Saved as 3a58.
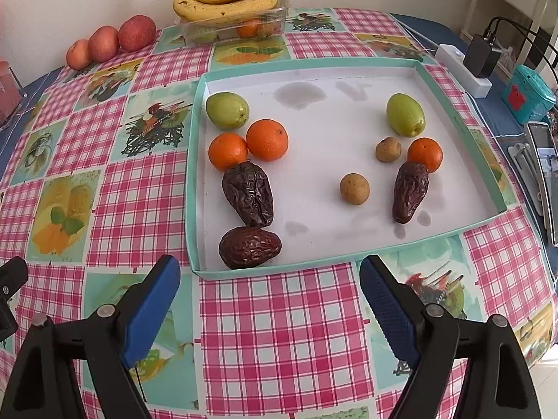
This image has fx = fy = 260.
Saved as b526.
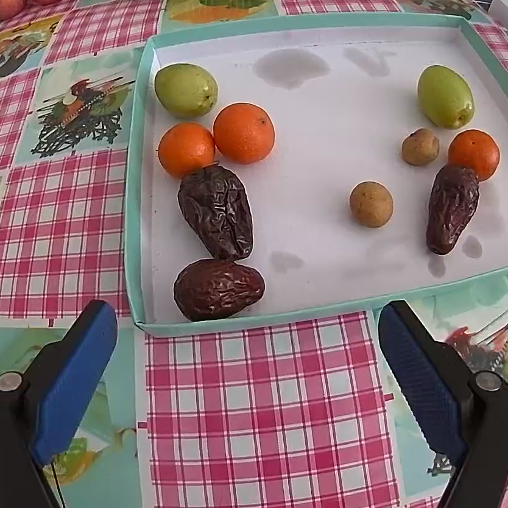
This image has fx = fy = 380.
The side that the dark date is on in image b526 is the right.
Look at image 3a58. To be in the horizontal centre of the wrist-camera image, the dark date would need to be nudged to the left.
